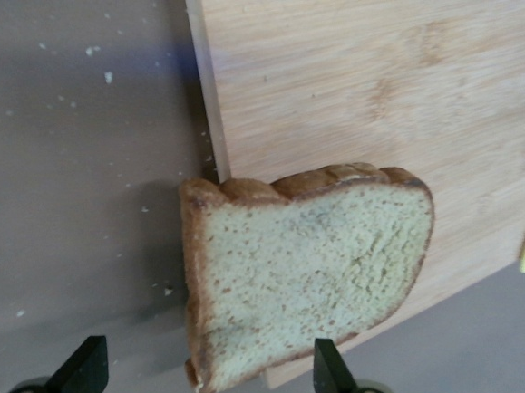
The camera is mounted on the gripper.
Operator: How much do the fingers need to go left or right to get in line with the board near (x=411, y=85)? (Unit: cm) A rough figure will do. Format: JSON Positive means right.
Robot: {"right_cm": 10}
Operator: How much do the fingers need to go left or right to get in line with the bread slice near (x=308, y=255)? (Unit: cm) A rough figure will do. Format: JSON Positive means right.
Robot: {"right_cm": 5}
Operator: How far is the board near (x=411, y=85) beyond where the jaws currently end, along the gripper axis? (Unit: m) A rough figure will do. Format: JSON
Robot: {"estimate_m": 0.02}
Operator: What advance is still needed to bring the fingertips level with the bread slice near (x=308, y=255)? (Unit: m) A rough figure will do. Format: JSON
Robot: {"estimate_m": 0.01}
